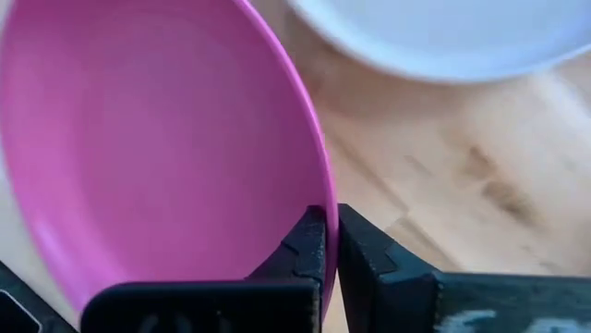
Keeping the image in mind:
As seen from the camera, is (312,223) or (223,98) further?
(223,98)

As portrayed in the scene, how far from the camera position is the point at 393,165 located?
0.154 meters

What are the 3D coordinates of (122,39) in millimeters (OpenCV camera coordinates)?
(-82, -59, 137)

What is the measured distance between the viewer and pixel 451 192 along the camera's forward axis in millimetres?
152

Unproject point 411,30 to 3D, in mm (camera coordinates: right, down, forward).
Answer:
(51, -63, 138)

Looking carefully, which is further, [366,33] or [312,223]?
[366,33]

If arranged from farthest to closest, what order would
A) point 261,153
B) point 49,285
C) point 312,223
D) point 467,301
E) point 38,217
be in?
point 49,285, point 38,217, point 261,153, point 312,223, point 467,301

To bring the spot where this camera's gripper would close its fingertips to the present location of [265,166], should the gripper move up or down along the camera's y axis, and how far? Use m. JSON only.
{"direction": "up", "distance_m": 0.019}

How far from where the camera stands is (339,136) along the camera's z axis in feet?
0.509

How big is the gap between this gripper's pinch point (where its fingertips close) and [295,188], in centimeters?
1.8

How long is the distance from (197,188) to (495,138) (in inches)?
5.83

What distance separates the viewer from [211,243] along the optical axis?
0.149 metres

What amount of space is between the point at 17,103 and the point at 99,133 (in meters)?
0.039

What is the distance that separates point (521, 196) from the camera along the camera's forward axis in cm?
14.8

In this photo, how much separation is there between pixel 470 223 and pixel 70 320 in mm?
266

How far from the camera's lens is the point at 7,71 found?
0.143 meters

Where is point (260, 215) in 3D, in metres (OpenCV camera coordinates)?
(-0.018, 0.021, 0.132)

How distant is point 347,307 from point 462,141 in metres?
0.105

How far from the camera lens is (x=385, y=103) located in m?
0.148

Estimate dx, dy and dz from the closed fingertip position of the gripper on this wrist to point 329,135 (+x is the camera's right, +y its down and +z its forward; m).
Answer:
(0.004, -0.035, 0.047)

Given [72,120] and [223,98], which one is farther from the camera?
[72,120]

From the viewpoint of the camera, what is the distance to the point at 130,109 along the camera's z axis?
0.502ft

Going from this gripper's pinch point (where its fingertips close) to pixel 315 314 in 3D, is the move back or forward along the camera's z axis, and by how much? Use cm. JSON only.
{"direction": "back", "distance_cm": 7.3}

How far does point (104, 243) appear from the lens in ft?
0.561

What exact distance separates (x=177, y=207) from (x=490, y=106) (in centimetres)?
16.3

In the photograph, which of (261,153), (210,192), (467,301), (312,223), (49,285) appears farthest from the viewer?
(49,285)

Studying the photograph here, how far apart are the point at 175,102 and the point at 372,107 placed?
0.312 feet
